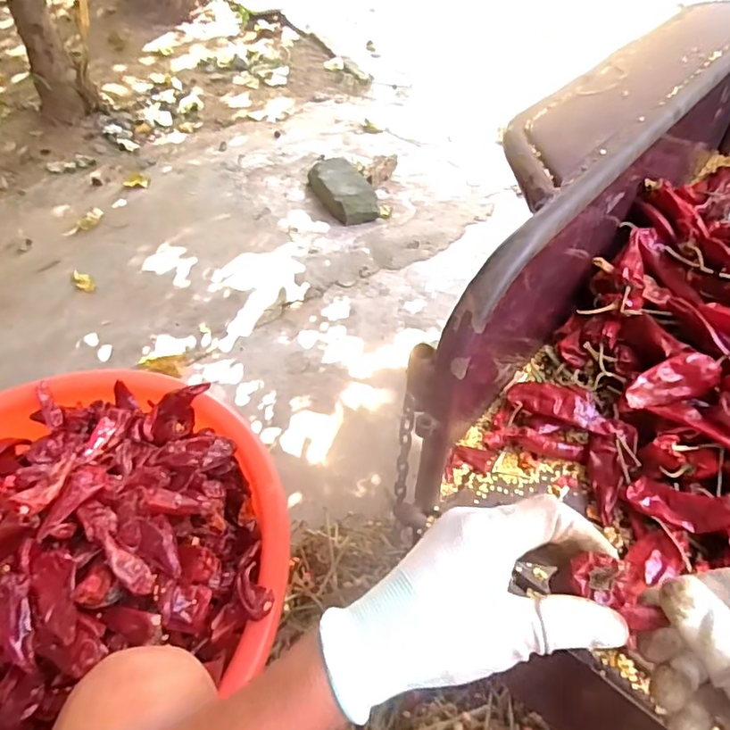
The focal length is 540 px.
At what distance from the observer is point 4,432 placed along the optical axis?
0.759 m

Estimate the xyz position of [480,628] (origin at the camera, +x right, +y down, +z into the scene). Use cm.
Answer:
(5.4, 12.3, 25.3)

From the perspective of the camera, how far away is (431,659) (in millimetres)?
253

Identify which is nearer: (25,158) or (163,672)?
(163,672)

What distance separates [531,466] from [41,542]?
47.4 centimetres

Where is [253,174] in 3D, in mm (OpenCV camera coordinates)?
(-298, -507, 1447)

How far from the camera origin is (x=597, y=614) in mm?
254

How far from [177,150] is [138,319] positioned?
66.3cm

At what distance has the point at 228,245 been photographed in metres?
1.253

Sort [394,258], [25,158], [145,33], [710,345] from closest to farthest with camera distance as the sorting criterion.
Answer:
1. [710,345]
2. [394,258]
3. [25,158]
4. [145,33]

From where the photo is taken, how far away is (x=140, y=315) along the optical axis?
1.128 m

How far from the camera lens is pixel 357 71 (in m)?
1.832

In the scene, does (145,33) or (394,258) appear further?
(145,33)

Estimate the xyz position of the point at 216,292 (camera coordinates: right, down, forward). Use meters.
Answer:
(-0.318, -0.156, 1.165)

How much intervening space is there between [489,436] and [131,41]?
2100mm

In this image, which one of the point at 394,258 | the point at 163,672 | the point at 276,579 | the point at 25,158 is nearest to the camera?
the point at 163,672

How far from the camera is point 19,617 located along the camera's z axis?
1.625 ft

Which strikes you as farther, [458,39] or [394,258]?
[458,39]

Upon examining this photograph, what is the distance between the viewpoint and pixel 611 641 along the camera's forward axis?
24.9 cm

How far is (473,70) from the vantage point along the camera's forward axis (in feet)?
6.353

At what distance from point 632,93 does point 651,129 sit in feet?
0.219

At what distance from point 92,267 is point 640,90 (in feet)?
3.727

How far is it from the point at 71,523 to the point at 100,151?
1.307 metres
